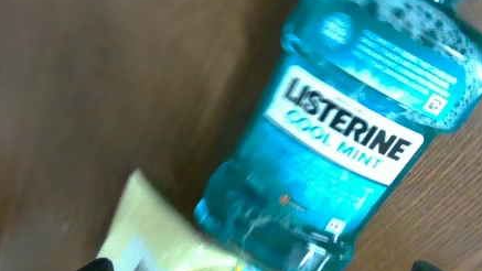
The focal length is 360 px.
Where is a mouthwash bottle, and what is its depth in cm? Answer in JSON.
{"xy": [384, 75], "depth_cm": 12.2}
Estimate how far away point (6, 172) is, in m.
0.253
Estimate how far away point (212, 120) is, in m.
0.192
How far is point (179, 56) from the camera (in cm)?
18.5
